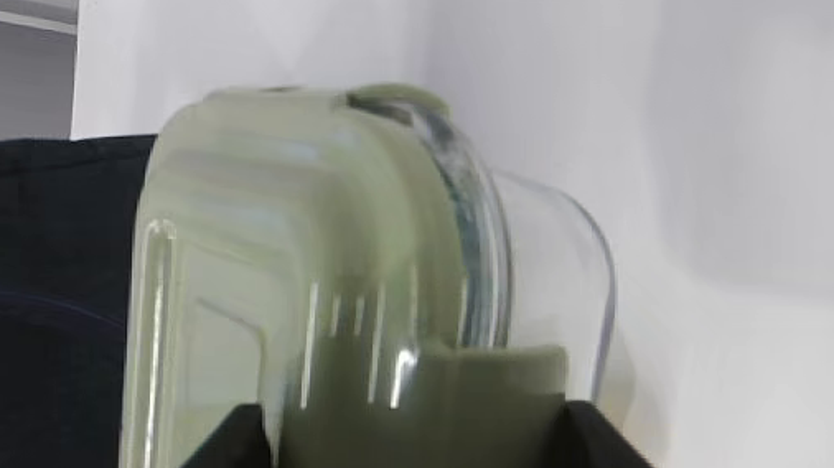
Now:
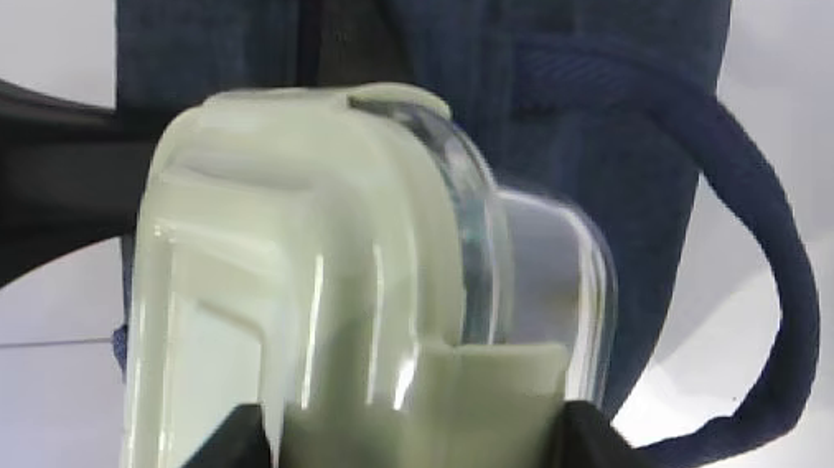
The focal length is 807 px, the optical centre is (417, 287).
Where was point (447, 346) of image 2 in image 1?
moved
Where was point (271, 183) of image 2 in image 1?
moved
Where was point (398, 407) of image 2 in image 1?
moved
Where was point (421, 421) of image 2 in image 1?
moved
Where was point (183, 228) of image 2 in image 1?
moved
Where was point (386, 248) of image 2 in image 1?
moved
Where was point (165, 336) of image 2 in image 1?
moved
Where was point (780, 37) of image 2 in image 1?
hidden
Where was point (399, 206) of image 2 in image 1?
moved
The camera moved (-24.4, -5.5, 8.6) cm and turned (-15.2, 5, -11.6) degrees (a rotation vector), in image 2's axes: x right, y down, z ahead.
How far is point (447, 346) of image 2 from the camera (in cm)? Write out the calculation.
In image 1: it moved, so can't triangulate
Depth by eye ≈ 9.5 cm
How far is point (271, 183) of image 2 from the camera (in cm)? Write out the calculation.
In image 1: it moved, so can't triangulate
Depth by eye ≈ 11.8 cm
